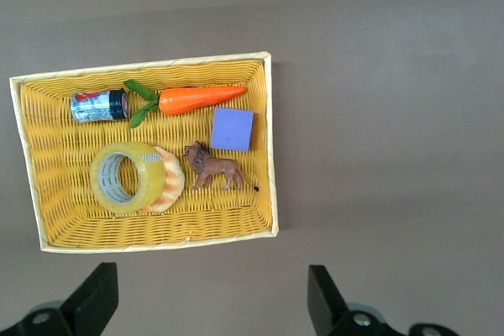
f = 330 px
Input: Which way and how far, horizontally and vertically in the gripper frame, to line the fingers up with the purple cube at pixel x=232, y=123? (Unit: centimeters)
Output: Right 0.6 centimeters, up 6.7 centimeters
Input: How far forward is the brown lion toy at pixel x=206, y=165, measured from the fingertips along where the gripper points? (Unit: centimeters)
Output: 37.6 centimeters
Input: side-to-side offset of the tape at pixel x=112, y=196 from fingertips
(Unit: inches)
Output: Left 7.3 inches
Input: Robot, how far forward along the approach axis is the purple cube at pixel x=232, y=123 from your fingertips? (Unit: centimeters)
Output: 34.6 centimeters
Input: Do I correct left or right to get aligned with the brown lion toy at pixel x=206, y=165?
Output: Left
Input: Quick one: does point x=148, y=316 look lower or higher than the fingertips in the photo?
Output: Lower
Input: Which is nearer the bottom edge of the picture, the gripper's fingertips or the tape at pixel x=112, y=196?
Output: The gripper's fingertips
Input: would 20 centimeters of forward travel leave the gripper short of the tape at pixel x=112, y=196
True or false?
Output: True
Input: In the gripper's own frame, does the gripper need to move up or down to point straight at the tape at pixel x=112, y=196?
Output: Down
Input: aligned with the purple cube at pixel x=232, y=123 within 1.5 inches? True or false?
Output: False
